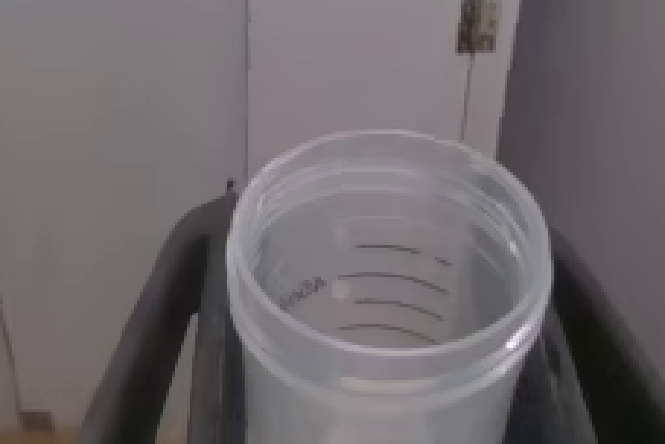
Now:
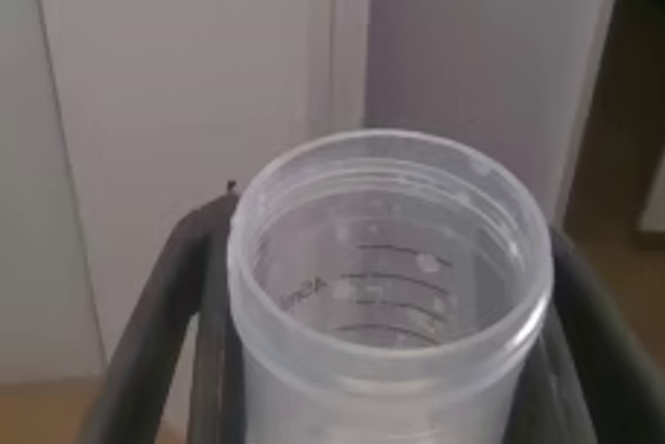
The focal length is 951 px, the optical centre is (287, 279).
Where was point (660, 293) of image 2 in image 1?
out of view
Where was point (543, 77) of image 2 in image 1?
out of view
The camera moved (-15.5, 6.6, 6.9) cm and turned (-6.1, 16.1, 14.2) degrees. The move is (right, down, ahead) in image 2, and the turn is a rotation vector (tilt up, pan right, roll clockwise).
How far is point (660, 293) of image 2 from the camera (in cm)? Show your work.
In image 1: out of view, so can't triangulate
Depth ≈ 150.4 cm
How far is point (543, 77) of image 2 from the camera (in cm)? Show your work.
In image 1: out of view, so can't triangulate
Depth ≈ 96.8 cm
